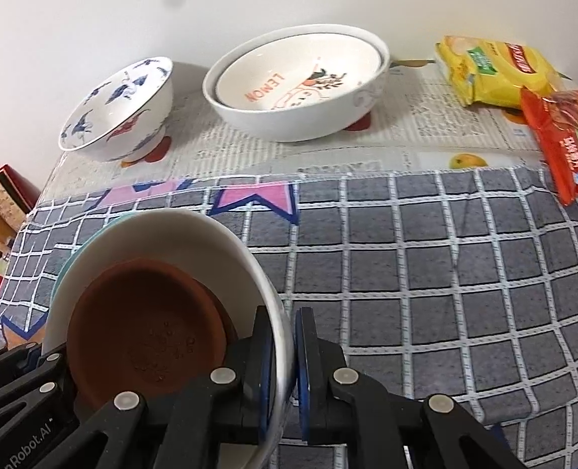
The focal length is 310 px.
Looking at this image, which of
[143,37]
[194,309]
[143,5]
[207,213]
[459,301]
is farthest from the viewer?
[143,37]

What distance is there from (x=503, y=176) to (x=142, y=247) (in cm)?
28.3

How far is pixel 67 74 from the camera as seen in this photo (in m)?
0.371

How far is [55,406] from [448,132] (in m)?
0.361

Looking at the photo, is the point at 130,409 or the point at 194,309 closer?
the point at 130,409

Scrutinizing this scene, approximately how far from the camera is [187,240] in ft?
0.427

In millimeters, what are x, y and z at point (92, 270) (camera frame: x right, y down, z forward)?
(-95, 17, 128)

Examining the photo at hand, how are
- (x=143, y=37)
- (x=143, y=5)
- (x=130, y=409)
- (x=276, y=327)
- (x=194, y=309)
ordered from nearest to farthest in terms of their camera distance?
(x=130, y=409)
(x=276, y=327)
(x=194, y=309)
(x=143, y=5)
(x=143, y=37)

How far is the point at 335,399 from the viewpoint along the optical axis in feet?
0.234

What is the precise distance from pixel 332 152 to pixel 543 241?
0.208 metres

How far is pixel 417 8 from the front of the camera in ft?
0.985

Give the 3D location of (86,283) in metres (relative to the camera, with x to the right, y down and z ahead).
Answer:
(-0.099, 0.024, 0.127)

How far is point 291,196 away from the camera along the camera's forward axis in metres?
0.269

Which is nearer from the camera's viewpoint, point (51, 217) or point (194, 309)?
point (194, 309)

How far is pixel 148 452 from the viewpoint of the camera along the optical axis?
0.187ft

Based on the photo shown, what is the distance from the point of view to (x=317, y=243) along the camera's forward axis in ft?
0.802

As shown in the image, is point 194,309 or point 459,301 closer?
point 194,309

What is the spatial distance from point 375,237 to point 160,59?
36.1 centimetres

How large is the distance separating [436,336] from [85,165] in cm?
50.4

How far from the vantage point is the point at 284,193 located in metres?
0.271

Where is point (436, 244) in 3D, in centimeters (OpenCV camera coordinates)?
(11.3, 0.8, 21.9)

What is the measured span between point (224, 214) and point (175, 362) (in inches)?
6.89

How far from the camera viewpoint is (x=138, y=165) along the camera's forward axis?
14.25 inches
